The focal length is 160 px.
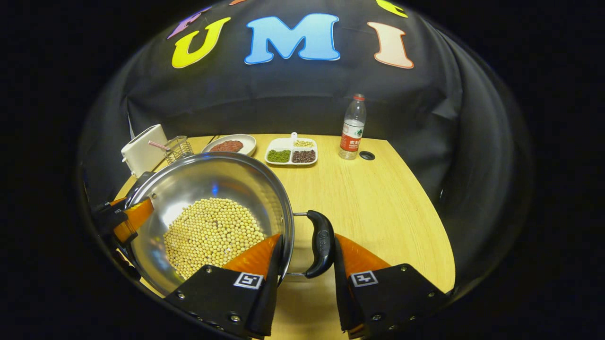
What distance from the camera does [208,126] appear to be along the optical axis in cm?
56.8

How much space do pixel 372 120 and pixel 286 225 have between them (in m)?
0.56

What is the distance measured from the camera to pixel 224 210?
8.07 inches

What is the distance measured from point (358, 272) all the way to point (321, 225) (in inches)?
2.47

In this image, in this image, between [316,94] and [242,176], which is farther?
[316,94]

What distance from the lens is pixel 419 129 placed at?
490 mm

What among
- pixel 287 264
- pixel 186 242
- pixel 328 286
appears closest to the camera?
pixel 287 264

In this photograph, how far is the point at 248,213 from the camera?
203 mm

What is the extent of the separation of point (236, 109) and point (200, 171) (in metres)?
0.43

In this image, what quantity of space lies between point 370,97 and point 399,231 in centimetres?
49.5

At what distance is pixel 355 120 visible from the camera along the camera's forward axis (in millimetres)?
371

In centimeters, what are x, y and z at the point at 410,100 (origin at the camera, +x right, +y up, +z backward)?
(41.7, 32.3, -42.0)

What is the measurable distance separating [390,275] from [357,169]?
1.260 feet

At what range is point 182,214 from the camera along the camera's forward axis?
18.7cm

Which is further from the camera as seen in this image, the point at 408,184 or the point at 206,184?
the point at 408,184

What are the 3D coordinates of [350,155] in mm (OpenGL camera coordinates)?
(139, 64, -439)

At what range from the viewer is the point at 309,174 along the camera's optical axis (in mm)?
398

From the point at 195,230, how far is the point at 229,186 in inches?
3.90

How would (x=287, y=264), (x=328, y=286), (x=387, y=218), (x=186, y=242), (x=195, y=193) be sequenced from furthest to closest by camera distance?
(x=387, y=218) → (x=195, y=193) → (x=328, y=286) → (x=186, y=242) → (x=287, y=264)

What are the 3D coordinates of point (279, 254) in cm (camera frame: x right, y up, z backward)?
(-1.9, -7.1, -10.3)

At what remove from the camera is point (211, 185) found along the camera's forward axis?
0.728ft

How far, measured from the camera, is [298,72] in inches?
16.24

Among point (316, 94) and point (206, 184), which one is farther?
point (316, 94)
